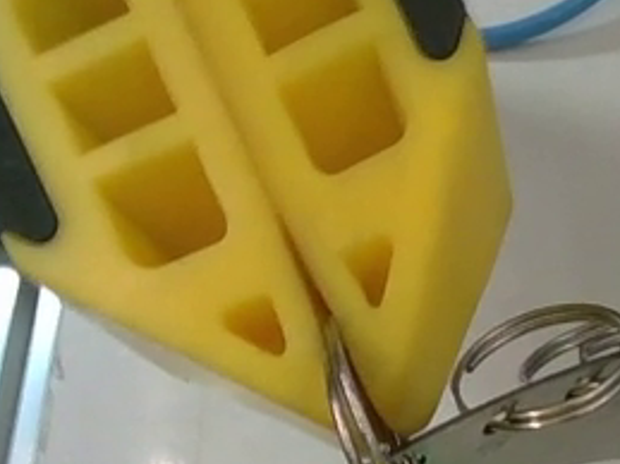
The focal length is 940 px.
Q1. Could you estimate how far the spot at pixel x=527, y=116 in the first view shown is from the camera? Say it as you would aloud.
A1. Thirty-six centimetres.

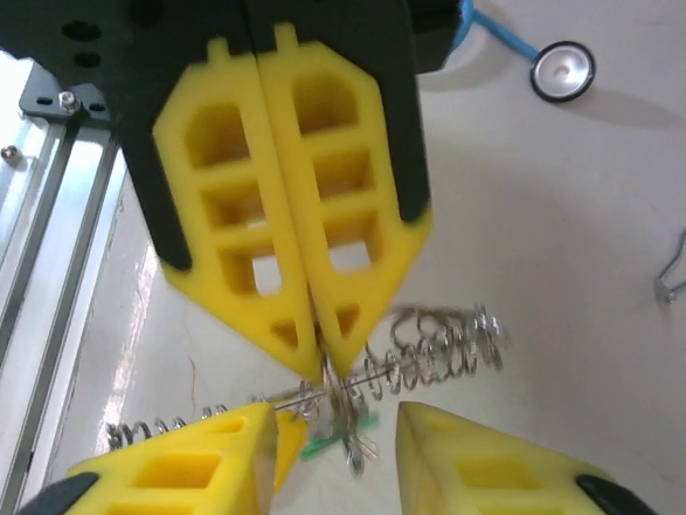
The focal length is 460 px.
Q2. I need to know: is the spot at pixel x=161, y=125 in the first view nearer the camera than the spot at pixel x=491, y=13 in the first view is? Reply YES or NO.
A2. YES.

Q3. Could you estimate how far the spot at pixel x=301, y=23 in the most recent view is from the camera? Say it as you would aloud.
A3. Eight centimetres.

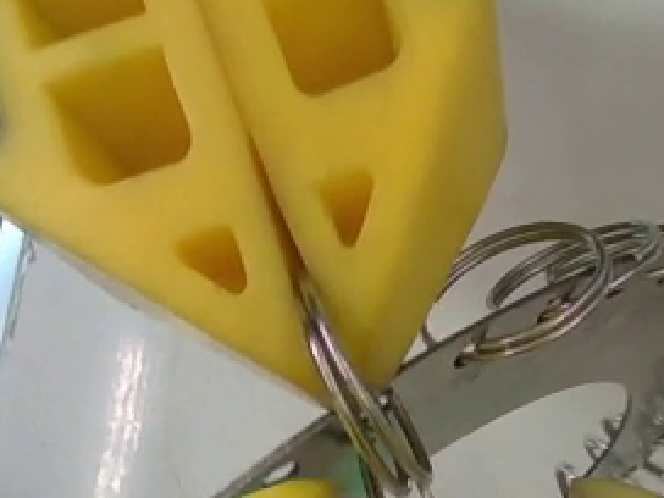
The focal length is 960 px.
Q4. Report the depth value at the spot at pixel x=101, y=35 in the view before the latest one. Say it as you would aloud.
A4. Eight centimetres.

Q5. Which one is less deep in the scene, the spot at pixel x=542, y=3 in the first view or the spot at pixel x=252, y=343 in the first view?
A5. The spot at pixel x=252, y=343 in the first view.

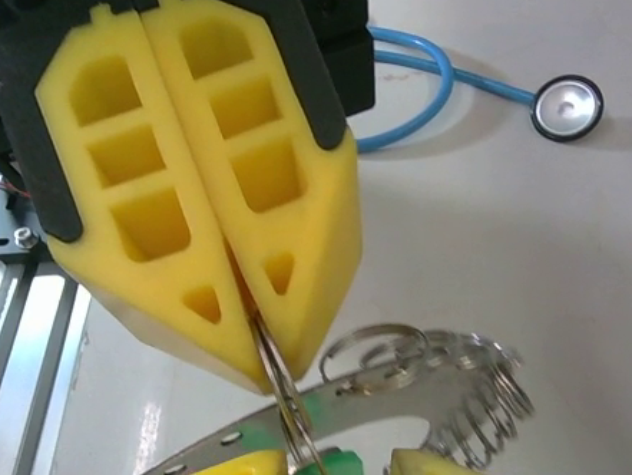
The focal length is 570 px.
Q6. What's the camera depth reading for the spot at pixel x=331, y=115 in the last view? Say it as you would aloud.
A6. Nine centimetres.

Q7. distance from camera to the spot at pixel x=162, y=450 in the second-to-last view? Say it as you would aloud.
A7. Twenty-nine centimetres.

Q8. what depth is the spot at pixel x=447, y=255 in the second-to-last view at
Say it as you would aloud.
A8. Nine centimetres.

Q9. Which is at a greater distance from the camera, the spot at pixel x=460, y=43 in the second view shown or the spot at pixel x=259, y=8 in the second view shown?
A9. The spot at pixel x=460, y=43 in the second view shown.

